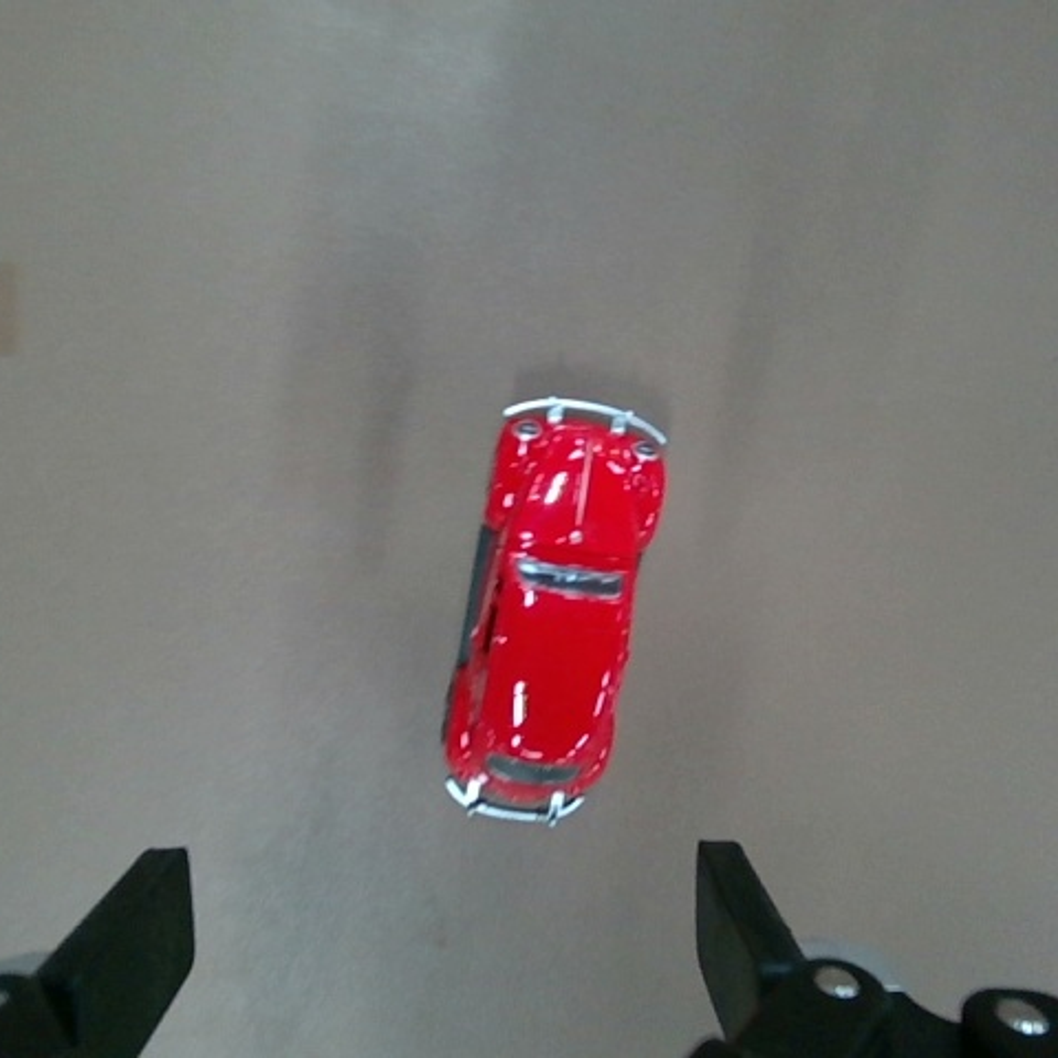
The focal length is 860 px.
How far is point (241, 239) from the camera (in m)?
0.22
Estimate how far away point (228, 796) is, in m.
0.24
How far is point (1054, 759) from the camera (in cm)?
25.7
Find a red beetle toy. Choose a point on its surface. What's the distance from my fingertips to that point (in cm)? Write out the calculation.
Where the fingertips would meet: pixel (449, 861), depth ≈ 16.4 cm
Red beetle toy: pixel (576, 472), depth ≈ 21.0 cm
Ahead = object depth − fingertip depth = 21.0 − 16.4 = 4.6 cm
Right of the fingertips ≈ 2.8 cm
Down from the fingertips ≈ -7.8 cm
Total distance = √(ahead² + right² + down²) = √(4.6² + 2.8² + (-7.8)²) = 9.5 cm
